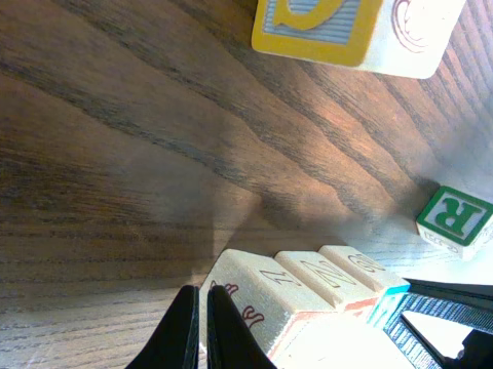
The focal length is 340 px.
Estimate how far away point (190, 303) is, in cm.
8.0
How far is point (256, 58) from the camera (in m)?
0.081
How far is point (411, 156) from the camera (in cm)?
16.1
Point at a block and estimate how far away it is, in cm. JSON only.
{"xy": [384, 36], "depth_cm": 5.7}
